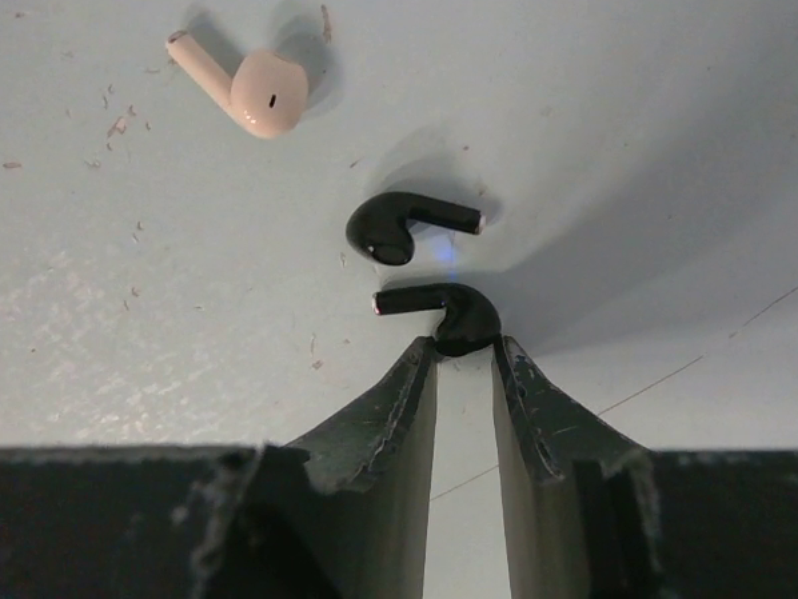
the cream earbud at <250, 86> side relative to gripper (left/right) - left
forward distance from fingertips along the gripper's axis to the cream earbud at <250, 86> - 2.4cm
